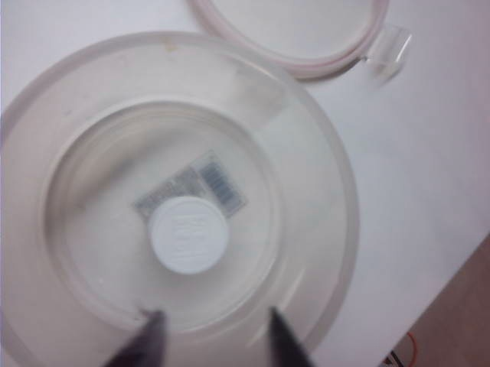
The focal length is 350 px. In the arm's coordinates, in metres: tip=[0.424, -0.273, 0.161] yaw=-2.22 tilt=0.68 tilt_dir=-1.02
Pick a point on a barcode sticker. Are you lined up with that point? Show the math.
Barcode sticker: at (207, 187)
Where the gripper would land if lowered vertically: (178, 270)
Error right in the image ~ 0.015 m
Error up in the image ~ 0.049 m
Image right, in the arm's axes = (cos(yaw), sin(yaw)) = (cos(-2.22), sin(-2.22)) = (-0.605, -0.797)
Image up, in the arm's axes = (-sin(yaw), cos(yaw)) = (0.797, -0.605)
Move = error right * image right + error up * image up = 0.015 * (-0.605, -0.797) + 0.049 * (0.797, -0.605) = (0.030, -0.042) m
Goal = tip + move = (0.424, -0.273) + (0.030, -0.042) = (0.454, -0.315) m
Distance to move = sqrt(0.030**2 + (-0.042)**2) = 0.052 m
Lined up (within 0.02 m)? 0.052 >= 0.02, so no
